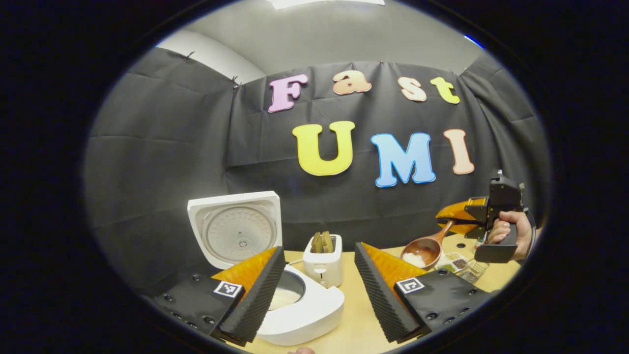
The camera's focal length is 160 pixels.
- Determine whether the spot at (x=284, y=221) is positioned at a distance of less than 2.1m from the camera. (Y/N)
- Y
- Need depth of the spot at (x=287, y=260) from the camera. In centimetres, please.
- 72.1cm
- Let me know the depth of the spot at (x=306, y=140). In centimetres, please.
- 85.2cm
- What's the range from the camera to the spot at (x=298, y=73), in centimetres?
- 91.8cm
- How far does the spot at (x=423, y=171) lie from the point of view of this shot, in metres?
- 0.681m
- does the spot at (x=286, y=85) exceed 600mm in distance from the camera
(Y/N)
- Y
